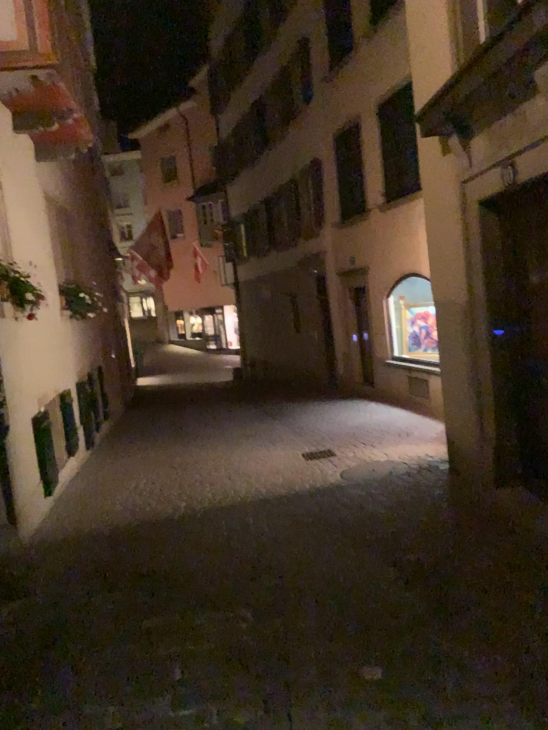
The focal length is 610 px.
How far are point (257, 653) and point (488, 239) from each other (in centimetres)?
331

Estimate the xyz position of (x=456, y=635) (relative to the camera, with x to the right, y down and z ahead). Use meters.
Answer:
(0.87, 1.31, 2.87)

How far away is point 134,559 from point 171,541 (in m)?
0.38

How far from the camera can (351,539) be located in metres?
4.34

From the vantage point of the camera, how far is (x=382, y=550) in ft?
13.3

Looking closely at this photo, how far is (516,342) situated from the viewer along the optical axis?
15.6 ft

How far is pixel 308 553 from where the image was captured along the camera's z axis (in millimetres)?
4188

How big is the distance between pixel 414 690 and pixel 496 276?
3146 mm

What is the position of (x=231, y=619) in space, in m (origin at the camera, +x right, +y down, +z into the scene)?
(-0.22, 1.42, 3.30)

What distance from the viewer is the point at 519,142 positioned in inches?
151

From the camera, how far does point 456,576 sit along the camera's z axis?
3.53 metres

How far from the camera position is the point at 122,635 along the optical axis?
324 centimetres

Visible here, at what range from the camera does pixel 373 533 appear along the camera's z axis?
14.5 feet

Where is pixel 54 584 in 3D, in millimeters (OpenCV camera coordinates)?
(-1453, 1515, 4055)

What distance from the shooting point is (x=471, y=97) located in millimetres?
4141

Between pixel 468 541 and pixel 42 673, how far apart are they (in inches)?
104
